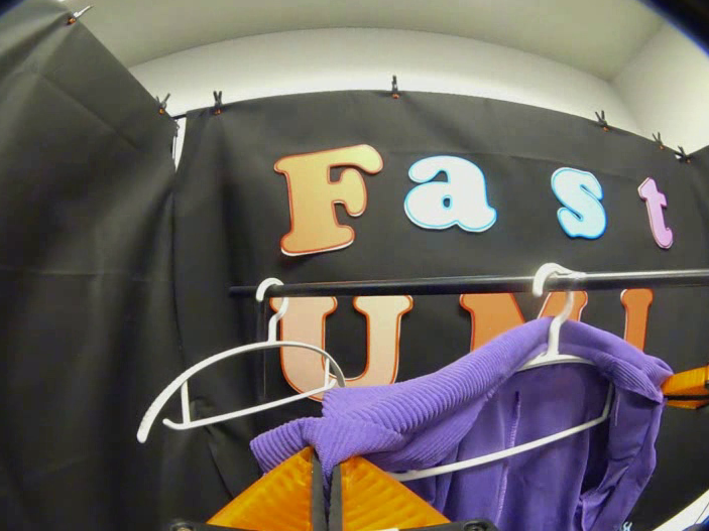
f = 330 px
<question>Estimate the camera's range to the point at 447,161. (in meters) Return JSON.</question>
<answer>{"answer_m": 0.792}</answer>
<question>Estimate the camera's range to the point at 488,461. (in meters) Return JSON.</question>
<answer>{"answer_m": 0.185}</answer>
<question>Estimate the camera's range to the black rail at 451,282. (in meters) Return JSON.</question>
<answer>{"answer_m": 0.301}</answer>
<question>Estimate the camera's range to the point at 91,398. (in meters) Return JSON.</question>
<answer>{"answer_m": 0.407}</answer>
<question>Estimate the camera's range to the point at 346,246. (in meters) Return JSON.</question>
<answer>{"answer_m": 0.762}</answer>
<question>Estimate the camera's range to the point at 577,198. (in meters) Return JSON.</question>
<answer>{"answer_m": 0.737}</answer>
